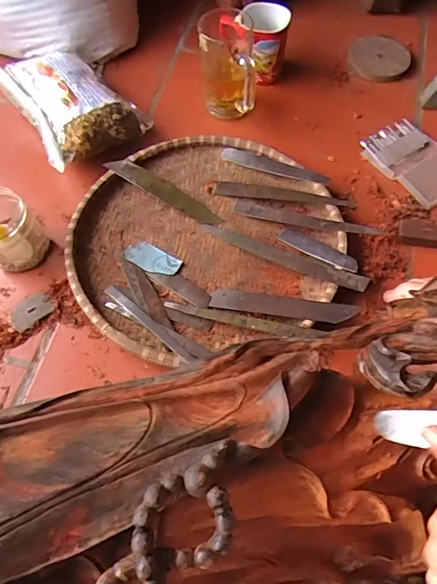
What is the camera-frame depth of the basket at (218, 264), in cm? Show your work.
Opposite edges: (67, 278), (336, 280)
Actual size across the line of sight ≈ 34.5 cm
Size in the image = √((336 − 67)² + (280 − 278)²) = 269 px
Focal length ≈ 450 px
Depth = focal length × actual size / size in the image = 450 × 34.5 / 269 = 57.7 cm
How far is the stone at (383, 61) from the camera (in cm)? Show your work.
Opposite edges: (347, 58), (412, 58)
Actual size across the line of sight ≈ 10.7 cm
Size in the image = 412 − 347 = 65 px
Depth = focal length × actual size / size in the image = 450 × 10.7 / 65 = 74.1 cm
